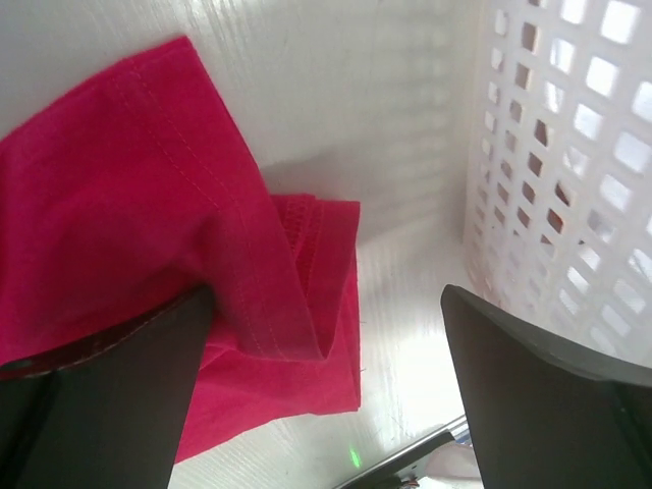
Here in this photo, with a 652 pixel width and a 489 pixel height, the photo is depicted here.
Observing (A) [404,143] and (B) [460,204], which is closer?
(A) [404,143]

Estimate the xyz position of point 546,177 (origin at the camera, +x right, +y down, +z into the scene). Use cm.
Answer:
(6.3, -2.1, 11.4)

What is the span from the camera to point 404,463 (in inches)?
15.89

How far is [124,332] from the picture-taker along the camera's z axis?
96 millimetres

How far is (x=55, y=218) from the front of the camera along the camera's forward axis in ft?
0.352

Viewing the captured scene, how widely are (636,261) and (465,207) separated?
0.105 meters

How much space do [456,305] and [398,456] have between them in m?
0.328

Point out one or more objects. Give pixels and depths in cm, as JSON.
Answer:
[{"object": "white slatted basket", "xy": [560, 153], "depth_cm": 10.4}]

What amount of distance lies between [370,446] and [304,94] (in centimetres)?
31.7

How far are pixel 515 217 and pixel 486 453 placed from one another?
0.076 meters

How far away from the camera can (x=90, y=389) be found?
0.075 m

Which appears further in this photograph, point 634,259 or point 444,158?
point 444,158

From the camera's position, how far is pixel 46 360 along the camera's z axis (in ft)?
0.260

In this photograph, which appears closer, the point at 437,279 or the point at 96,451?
the point at 96,451

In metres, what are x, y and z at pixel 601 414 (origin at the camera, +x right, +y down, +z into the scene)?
(0.044, 0.026, 0.062)

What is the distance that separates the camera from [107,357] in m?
0.082

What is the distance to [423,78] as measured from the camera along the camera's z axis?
140mm

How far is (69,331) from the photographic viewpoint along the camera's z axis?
12.2 cm
